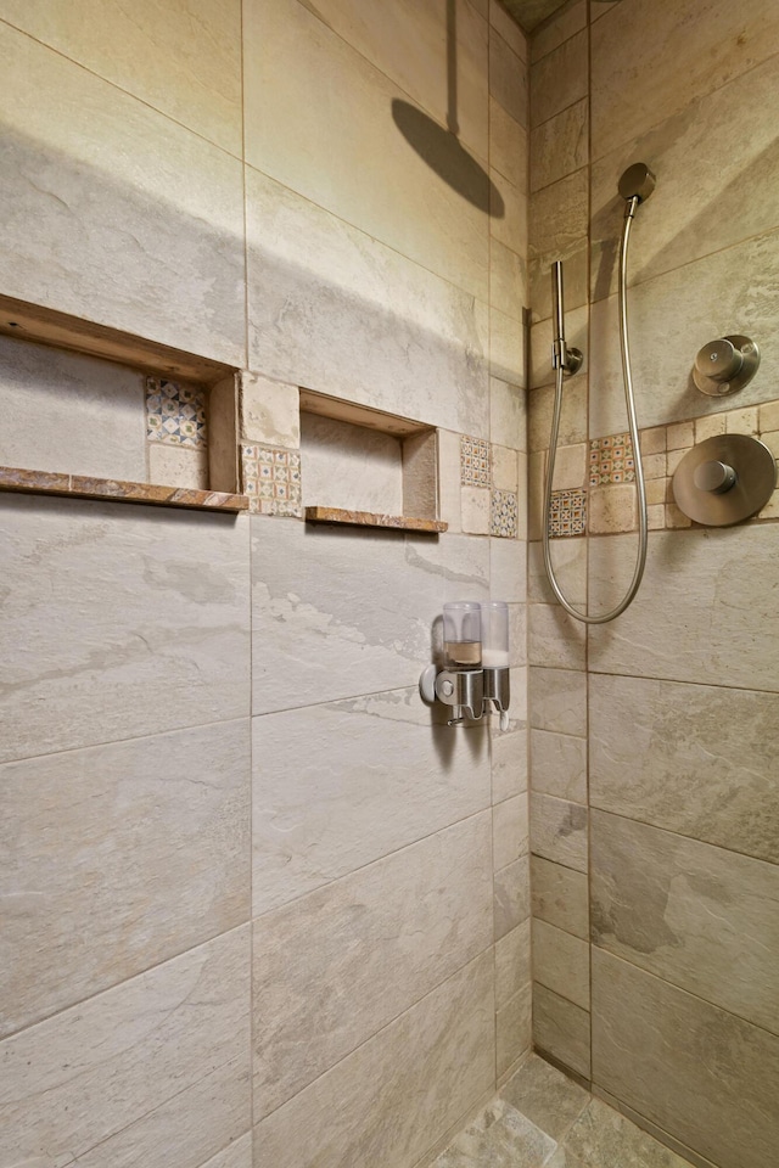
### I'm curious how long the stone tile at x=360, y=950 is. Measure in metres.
0.58 m

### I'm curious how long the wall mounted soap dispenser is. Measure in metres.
0.24 m

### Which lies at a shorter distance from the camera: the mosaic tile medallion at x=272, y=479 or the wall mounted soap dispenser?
the mosaic tile medallion

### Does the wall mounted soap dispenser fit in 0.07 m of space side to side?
no

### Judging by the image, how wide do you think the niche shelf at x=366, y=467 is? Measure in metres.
0.36 m

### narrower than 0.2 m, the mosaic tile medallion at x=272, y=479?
yes

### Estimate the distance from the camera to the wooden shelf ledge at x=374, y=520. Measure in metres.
1.15 m

